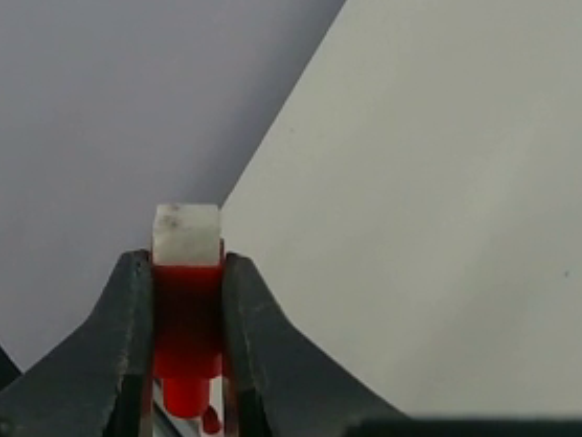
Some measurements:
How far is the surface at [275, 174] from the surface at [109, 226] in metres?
0.149 meters
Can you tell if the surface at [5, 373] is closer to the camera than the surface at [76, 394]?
No
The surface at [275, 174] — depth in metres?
0.652 meters
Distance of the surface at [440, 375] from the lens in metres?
0.471 meters
